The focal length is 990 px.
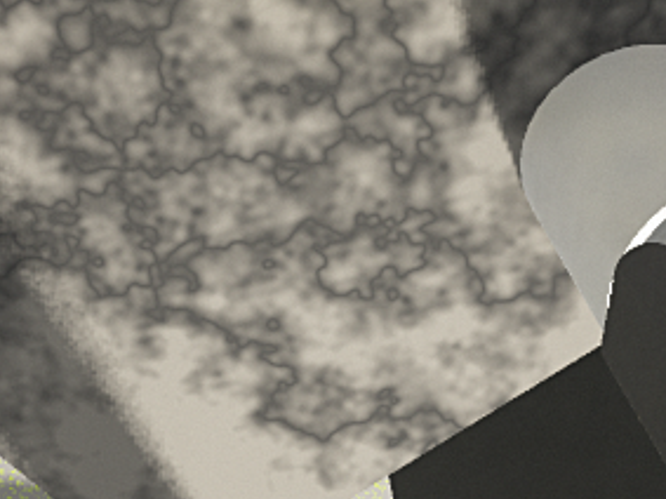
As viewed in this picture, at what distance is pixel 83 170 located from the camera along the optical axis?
376 mm

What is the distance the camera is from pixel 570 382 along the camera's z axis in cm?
82.7

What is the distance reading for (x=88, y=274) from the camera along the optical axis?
40.0 centimetres

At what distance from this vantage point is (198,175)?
38.2cm

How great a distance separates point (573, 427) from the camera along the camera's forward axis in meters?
0.793

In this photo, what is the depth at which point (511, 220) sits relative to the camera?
1.328ft

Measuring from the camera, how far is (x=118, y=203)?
0.385 metres

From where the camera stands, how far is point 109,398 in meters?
0.433

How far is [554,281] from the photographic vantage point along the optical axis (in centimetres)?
42.1
